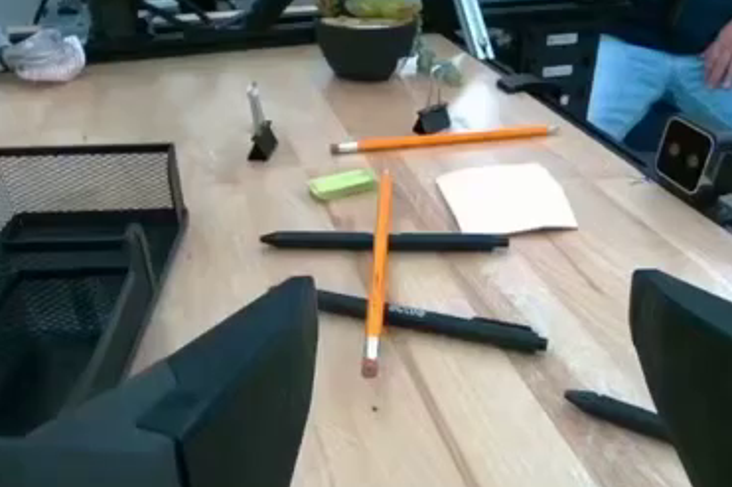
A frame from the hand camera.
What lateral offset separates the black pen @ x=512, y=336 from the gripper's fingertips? 3.8 cm to the right
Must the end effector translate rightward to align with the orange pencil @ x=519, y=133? Yes
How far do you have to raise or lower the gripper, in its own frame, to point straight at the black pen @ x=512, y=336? 11.8 cm down
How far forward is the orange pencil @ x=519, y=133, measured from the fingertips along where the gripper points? Approx. 40.8 cm
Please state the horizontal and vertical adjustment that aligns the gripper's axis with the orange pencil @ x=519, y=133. 7.8 cm to the right, 8.6 cm down
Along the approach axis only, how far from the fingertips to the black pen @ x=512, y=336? Approx. 16.4 cm
